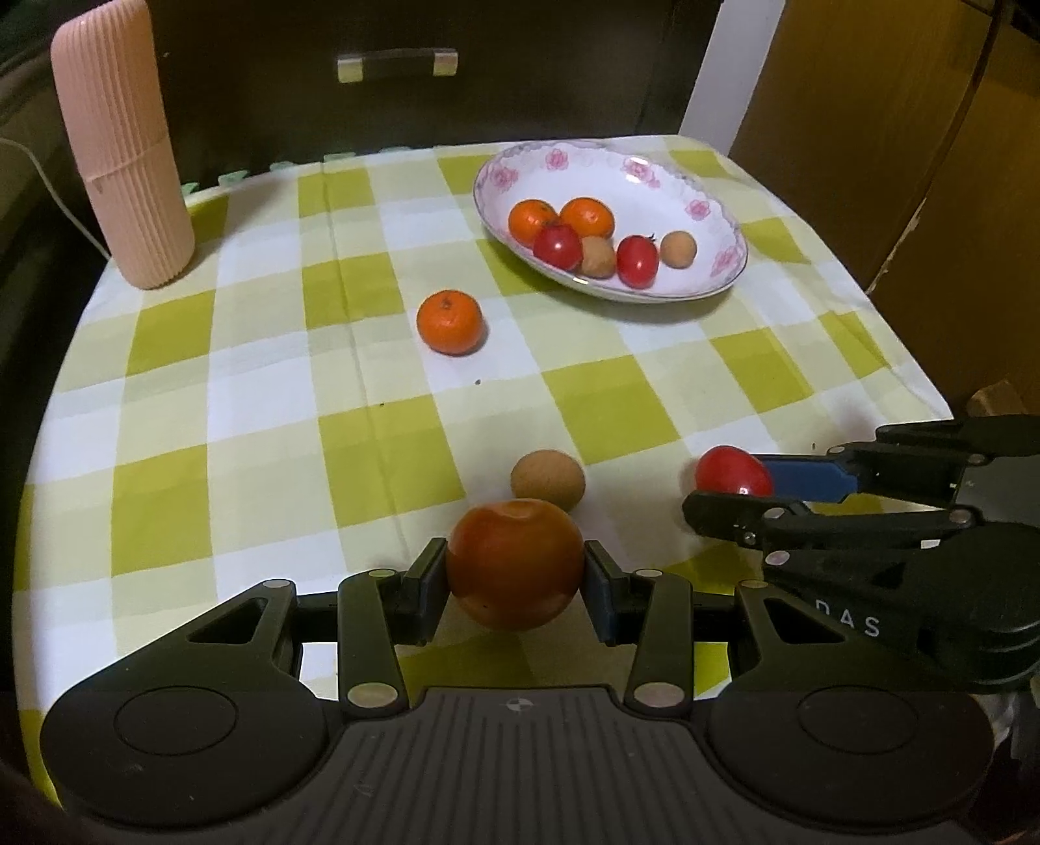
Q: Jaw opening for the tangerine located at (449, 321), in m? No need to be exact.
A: 0.03 m
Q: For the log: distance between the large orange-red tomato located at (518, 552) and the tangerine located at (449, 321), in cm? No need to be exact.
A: 13 cm
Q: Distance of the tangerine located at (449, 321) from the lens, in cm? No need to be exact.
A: 22 cm
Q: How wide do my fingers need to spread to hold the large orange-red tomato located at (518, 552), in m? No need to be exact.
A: 0.04 m
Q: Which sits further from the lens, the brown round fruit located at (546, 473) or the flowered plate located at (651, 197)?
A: the flowered plate
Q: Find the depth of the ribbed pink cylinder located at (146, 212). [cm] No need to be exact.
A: 19 cm
